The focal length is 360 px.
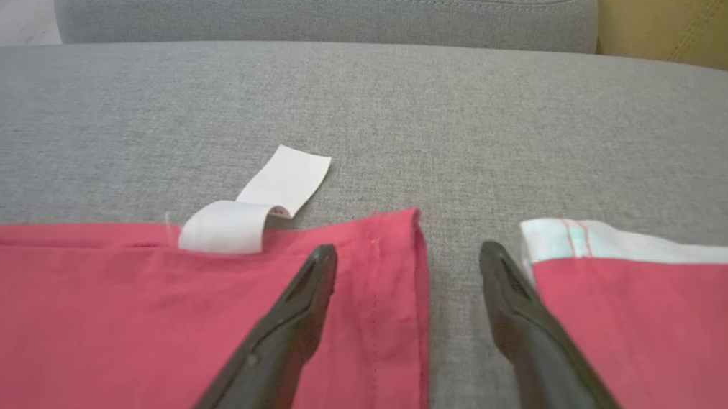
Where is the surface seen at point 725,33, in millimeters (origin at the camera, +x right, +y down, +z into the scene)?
(309, -149, 269)

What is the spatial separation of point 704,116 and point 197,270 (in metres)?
0.253

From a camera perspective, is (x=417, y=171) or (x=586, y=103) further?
(x=586, y=103)

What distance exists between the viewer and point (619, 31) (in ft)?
1.172

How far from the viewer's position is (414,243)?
116mm

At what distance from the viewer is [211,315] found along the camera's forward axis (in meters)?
0.111

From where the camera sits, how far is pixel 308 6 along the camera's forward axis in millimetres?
323

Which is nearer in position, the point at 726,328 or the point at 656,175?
the point at 726,328

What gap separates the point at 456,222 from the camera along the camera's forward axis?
0.428 feet

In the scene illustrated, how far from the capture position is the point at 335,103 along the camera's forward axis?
0.582ft

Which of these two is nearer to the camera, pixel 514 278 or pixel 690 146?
pixel 514 278

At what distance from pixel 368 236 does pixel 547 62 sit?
0.569 ft

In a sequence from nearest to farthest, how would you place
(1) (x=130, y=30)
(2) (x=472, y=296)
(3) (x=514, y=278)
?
(3) (x=514, y=278), (2) (x=472, y=296), (1) (x=130, y=30)

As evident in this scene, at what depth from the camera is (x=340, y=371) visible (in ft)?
0.320

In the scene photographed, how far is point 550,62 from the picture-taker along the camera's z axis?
8.39 inches

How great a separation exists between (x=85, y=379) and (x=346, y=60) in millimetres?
182

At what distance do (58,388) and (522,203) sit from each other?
15.9 cm

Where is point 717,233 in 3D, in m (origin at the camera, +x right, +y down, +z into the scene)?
(0.142, 0.011, 0.125)

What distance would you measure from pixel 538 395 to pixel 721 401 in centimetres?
3.9

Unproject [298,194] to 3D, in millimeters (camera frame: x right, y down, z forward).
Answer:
(-25, -4, 140)

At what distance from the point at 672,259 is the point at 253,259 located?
4.91 inches

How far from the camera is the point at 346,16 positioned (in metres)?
0.322

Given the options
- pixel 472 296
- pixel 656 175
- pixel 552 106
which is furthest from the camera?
pixel 552 106
